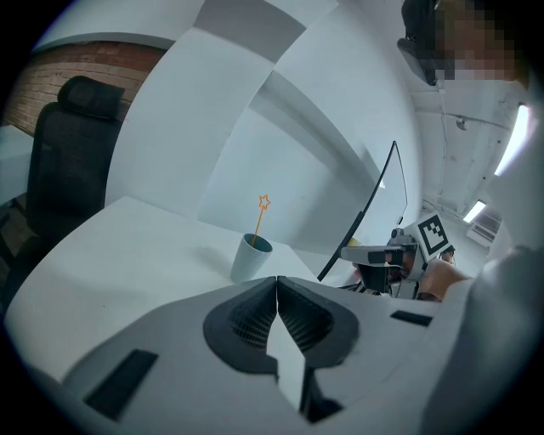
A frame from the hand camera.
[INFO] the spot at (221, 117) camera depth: 36.4 centimeters
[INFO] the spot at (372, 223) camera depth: 89.4 centimeters
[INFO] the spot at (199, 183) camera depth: 42.5 centimeters
